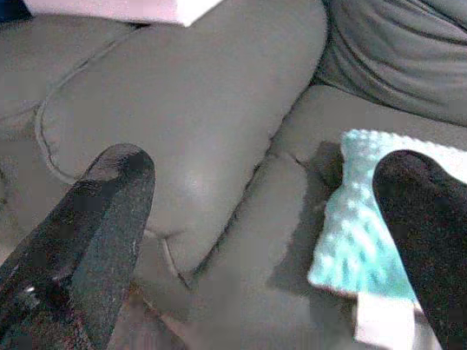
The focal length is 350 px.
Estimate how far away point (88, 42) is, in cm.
46.0
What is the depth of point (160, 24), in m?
0.487
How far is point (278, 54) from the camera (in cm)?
52.5
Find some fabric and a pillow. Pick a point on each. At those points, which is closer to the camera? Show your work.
Fabric: at (200, 94), depth ~ 39.9 cm
Pillow: at (357, 259), depth ~ 31.4 cm
Compare the depths: 31.4 < 39.9
Answer: pillow
